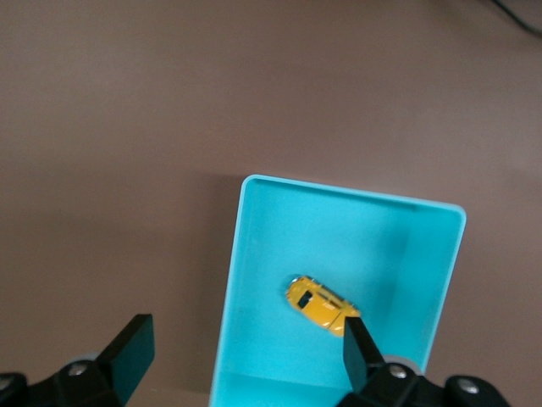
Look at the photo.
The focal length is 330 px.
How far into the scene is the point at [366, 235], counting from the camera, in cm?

44.8 centimetres

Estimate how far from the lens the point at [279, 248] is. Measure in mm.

453 millimetres

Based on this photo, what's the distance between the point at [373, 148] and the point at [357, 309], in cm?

22.4 centimetres

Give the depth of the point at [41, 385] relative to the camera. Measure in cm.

10.6 centimetres

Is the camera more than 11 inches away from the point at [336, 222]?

Yes

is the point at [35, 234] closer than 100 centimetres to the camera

Yes

